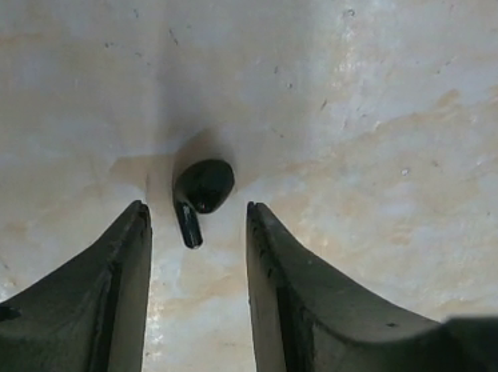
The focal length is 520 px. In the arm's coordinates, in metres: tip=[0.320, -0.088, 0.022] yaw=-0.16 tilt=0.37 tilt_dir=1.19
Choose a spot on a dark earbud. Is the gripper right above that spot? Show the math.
Dark earbud: at (203, 188)
Where the gripper would land: (199, 214)
Gap right in the picture: about 0.001 m
Gap up in the picture: about 0.008 m
Picture right, in the arm's axes = (cos(yaw), sin(yaw)) = (cos(-0.16), sin(-0.16)) = (0.987, -0.159)
Picture up, in the arm's axes = (-sin(yaw), cos(yaw)) = (0.159, 0.987)
Move = gap right * picture right + gap up * picture up = 0.001 * (0.987, -0.159) + 0.008 * (0.159, 0.987) = (0.002, 0.008) m
Goal = tip + move = (0.320, -0.088) + (0.002, 0.008) = (0.322, -0.080) m
Distance to move = sqrt(0.002^2 + 0.008^2) = 0.008 m
Lined up (within 0.02 m)? 0.008 < 0.02, so yes
